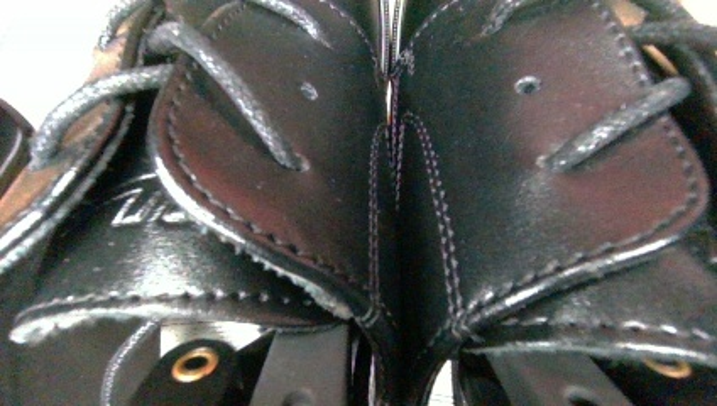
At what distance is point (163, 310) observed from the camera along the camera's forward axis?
0.053 metres

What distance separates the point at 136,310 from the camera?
0.052 m

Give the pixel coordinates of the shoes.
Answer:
(398,170)
